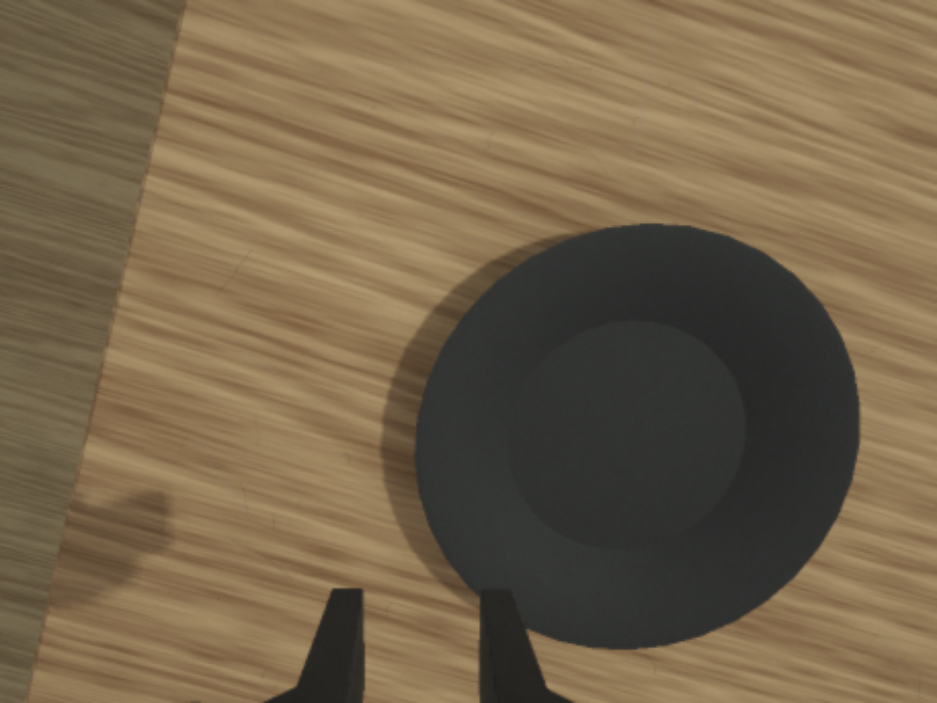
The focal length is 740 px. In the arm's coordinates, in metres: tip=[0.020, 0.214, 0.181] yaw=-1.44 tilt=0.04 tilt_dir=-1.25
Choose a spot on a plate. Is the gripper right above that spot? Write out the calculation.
Plate: at (638, 435)
Spot straight below the gripper: (409, 430)
Offset right in the picture ≈ 0.083 m
Offset up in the picture ≈ -0.001 m
Picture right, in the arm's axes = (cos(yaw), sin(yaw)) = (cos(-1.44), sin(-1.44)) = (0.130, -0.991)
Picture up, in the arm's axes = (-sin(yaw), cos(yaw)) = (0.991, 0.130)
Move = offset right × picture right + offset up × picture up = 0.083 × (0.130, -0.991) + (-0.001) × (0.991, 0.130) = (0.010, -0.082) m
New position = tip + move = (0.020, 0.214) + (0.010, -0.082) = (0.030, 0.132) m
Distance to move = √(0.010² + (-0.082)²) = 0.083 m
Lined up (within 0.02 m)? 0.083 ≥ 0.02, so no
